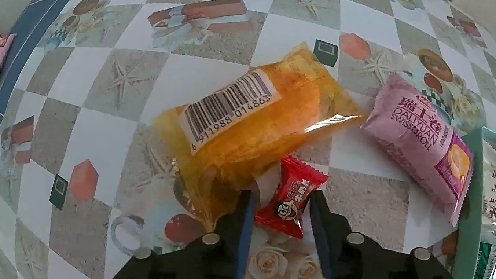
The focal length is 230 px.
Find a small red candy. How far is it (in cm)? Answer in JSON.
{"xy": [300, 179], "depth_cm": 12.5}
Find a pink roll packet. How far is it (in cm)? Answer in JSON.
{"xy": [408, 127], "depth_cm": 12.3}
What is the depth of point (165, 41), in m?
0.161
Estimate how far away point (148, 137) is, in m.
0.134
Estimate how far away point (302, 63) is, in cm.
11.5
